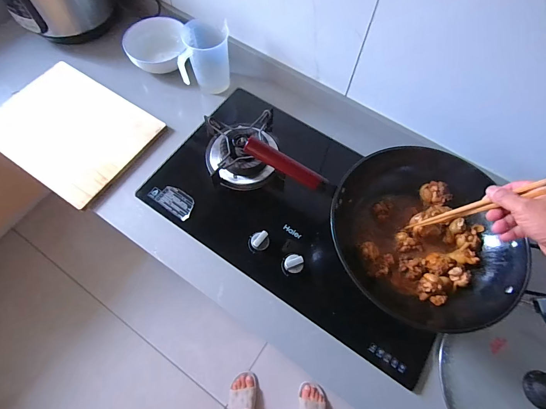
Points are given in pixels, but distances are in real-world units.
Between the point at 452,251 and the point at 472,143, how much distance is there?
0.944 feet

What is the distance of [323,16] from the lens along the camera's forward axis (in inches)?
27.31

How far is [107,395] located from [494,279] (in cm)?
143.0

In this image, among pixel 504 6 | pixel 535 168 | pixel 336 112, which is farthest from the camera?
pixel 336 112

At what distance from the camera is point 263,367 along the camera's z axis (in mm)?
1269

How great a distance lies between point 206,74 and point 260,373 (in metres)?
1.145

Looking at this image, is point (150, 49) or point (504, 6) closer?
point (504, 6)

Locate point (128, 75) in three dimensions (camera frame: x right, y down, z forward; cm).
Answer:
(-46.6, -41.8, 98.7)

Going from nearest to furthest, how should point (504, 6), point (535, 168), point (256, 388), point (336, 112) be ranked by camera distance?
point (504, 6) < point (535, 168) < point (336, 112) < point (256, 388)

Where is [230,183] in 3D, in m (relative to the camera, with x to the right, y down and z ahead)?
(-0.103, -0.051, 0.743)

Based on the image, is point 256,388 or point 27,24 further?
point 256,388

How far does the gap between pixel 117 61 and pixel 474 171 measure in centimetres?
106.3

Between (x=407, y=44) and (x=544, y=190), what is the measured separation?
41.2 centimetres

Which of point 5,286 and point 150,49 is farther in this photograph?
point 5,286

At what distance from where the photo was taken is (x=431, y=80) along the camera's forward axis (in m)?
0.687

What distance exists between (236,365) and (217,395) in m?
0.136

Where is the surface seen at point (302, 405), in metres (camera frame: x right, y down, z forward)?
(0.119, 0.802, 1.218)

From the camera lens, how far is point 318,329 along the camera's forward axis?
2.063 ft

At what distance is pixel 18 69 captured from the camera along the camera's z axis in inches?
36.54

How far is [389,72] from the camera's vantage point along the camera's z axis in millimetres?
716

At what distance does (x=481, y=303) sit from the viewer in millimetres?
554

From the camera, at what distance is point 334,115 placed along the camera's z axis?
84.8cm

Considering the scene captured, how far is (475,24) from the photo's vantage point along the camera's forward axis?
1.805 ft
